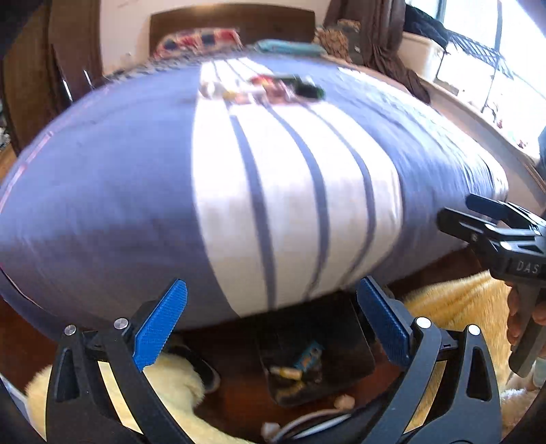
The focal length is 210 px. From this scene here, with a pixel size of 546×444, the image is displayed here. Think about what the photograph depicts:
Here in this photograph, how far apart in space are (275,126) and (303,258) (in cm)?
14.0

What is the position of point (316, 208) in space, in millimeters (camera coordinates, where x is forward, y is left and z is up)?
(171, -35, 9)

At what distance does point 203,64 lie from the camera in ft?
2.126

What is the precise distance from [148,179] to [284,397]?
0.531 m

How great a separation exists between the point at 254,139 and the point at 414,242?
0.757ft

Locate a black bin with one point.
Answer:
[355,341]

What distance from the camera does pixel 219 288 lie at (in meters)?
0.183

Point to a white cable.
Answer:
(304,417)

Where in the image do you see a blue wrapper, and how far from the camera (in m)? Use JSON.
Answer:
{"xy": [309, 355], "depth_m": 0.455}

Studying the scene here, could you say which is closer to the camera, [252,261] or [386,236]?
[252,261]

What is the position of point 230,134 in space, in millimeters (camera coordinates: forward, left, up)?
(194, 43, 86)

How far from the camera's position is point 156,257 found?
147 millimetres

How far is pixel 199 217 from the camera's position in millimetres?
150

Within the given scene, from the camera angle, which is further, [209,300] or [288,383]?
[288,383]

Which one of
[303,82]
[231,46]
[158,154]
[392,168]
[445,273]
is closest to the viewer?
[158,154]

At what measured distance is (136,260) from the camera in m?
0.144

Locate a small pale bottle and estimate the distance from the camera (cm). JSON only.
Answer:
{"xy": [286, 372], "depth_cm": 42.3}

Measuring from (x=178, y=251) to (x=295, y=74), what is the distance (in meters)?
0.541

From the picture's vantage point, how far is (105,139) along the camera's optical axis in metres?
0.198

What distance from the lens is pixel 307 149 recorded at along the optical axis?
183 mm

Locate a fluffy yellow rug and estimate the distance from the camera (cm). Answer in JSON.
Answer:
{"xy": [170, 386], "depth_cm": 23.3}

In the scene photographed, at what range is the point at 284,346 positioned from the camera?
0.477m
